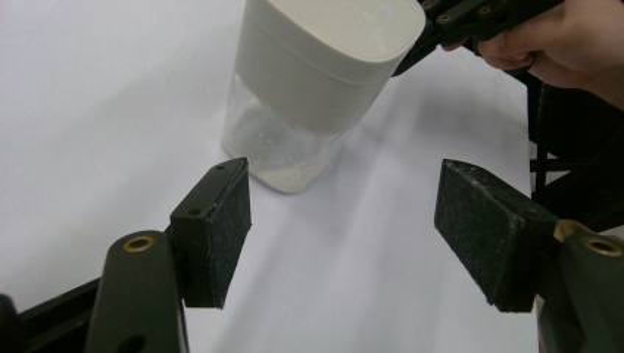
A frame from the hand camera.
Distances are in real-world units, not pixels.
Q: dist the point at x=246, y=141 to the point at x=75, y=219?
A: Roughly 9.8 cm
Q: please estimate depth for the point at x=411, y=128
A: Roughly 29.3 cm
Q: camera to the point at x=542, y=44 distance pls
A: Roughly 21.3 cm
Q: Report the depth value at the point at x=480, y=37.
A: Roughly 20.0 cm
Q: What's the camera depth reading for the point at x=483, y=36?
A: Roughly 19.9 cm
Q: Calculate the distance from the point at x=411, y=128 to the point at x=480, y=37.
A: Roughly 10.4 cm
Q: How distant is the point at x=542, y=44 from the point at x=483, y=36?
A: Roughly 5.0 cm
